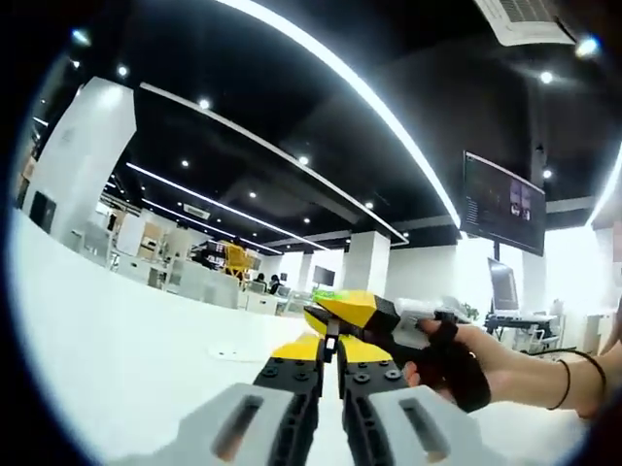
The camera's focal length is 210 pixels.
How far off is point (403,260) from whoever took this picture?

From where the picture was taken, point (403,260) is about 518cm away.

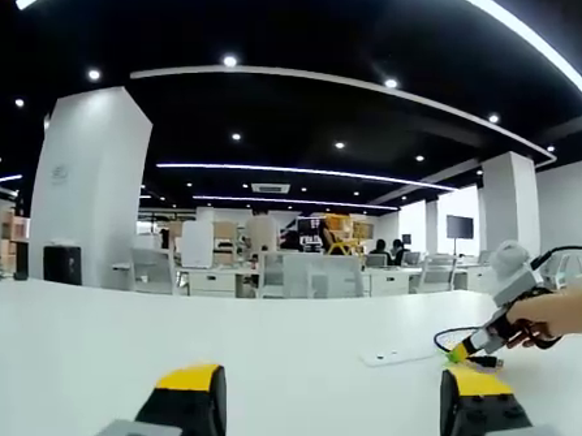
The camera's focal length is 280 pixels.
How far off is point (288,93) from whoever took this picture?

From where the picture was taken, point (288,93) is about 321cm away.

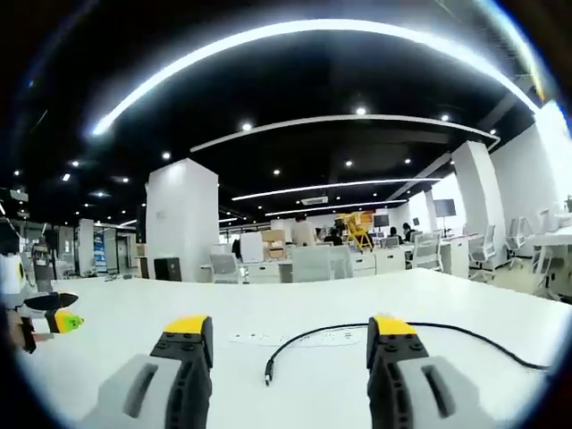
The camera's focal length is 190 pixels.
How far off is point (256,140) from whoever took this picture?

From where the picture was taken, point (256,140) is about 317cm away.

